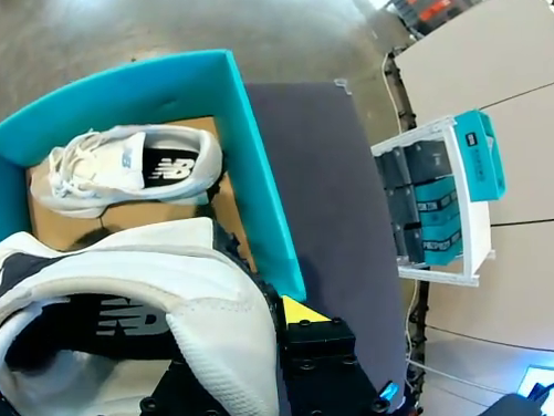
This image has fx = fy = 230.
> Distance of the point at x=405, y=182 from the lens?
~115.5 cm
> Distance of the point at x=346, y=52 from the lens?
~161.8 cm
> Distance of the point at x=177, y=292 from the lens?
~6.8 cm
